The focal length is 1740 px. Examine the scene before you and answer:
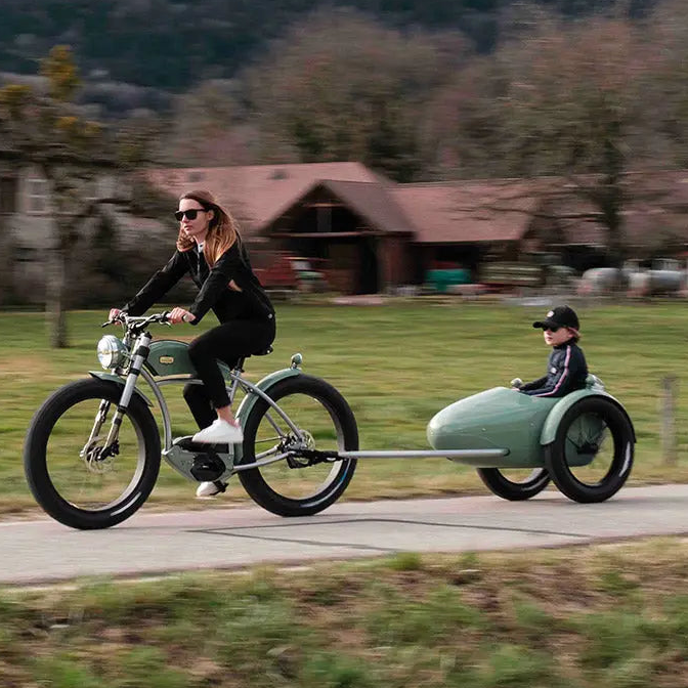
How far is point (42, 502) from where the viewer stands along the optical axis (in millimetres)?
9080

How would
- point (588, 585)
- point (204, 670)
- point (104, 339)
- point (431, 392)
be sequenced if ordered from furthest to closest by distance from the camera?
point (431, 392) → point (104, 339) → point (588, 585) → point (204, 670)

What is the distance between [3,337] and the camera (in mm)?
37125

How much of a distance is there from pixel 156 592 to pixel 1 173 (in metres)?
54.8

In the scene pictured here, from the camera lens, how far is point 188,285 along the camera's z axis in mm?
58373

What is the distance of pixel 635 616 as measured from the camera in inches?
289

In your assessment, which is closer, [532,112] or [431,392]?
[431,392]

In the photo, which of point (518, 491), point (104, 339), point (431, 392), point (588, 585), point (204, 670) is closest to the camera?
point (204, 670)

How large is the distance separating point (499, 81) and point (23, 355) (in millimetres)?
44292

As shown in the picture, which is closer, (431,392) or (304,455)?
(304,455)

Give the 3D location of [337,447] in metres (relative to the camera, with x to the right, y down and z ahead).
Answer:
(-0.04, 0.61, 10.23)

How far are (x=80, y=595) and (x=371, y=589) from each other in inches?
48.5

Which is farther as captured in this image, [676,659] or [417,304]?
[417,304]

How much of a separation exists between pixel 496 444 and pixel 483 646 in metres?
3.91

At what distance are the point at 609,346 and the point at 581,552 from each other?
2969 centimetres

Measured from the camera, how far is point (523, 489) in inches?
449

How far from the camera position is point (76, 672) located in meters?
6.18

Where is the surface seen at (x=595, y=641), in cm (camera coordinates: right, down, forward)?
(101, 120, 706)

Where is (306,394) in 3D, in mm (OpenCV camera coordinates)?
(-216, 293, 10031)

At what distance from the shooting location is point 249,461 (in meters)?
9.76

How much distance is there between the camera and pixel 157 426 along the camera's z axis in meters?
9.52

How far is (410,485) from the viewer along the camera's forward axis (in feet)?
40.2

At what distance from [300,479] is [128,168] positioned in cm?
2753
